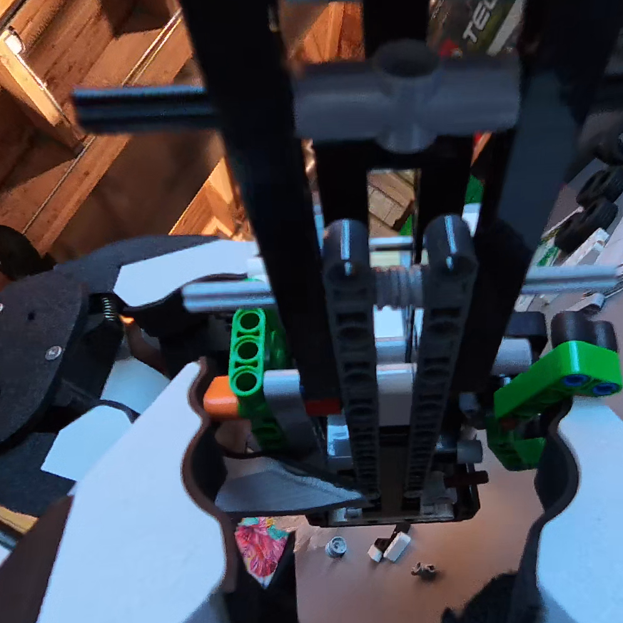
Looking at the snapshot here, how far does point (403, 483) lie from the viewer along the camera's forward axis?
0.13m

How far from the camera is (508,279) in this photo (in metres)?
0.08

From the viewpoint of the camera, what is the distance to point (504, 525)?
22.4cm

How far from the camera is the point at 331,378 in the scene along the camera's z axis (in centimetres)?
10.1

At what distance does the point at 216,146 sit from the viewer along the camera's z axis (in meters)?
4.68

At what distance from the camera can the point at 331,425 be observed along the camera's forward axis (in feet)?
0.40

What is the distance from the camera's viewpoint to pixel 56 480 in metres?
0.16

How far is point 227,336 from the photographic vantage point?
20.4 centimetres

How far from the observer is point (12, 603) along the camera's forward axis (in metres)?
0.07
